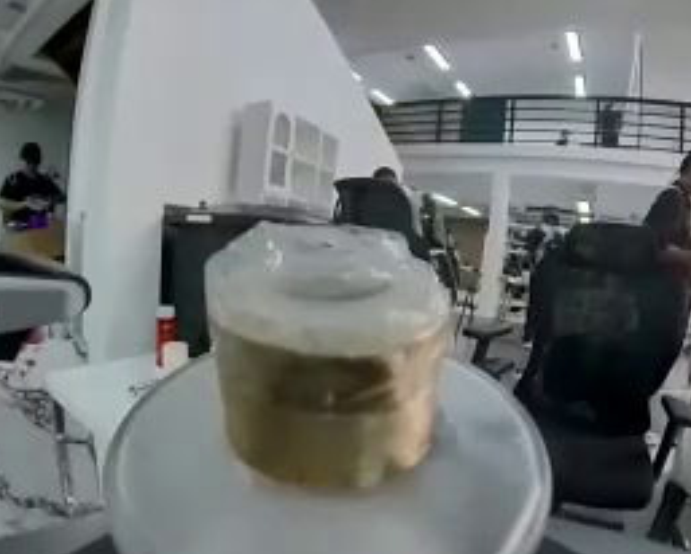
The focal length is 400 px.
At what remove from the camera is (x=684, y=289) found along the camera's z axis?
1203 millimetres

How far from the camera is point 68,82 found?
3.632m

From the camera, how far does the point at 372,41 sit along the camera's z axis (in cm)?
705.4

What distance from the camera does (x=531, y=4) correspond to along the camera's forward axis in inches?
229.33

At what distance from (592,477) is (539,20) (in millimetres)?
7402

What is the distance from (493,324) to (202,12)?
8.764 feet

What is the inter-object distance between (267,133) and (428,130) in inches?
199.83

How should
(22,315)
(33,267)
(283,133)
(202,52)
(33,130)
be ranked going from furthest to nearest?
(33,130) → (283,133) → (202,52) → (33,267) → (22,315)

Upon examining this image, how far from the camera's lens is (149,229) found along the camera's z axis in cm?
151.9

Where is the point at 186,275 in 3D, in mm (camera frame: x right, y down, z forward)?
(-637, -11, 1568)

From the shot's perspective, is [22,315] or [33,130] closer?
[22,315]

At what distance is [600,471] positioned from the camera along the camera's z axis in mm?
936

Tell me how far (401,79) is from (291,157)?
5692mm

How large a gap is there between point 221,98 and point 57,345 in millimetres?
2085

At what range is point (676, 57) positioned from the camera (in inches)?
196.19

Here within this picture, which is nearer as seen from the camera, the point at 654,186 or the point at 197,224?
the point at 197,224

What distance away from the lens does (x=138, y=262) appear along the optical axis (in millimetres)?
1495

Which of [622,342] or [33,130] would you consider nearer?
[622,342]

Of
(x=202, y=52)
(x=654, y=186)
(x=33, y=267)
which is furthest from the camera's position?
(x=654, y=186)

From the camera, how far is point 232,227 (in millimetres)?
1416

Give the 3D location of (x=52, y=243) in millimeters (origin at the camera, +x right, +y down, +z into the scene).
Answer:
(-2010, -261, 2432)

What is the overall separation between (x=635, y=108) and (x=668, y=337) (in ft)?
20.688

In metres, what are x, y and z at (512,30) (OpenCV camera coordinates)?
(2.807, -4.180, 6.131)
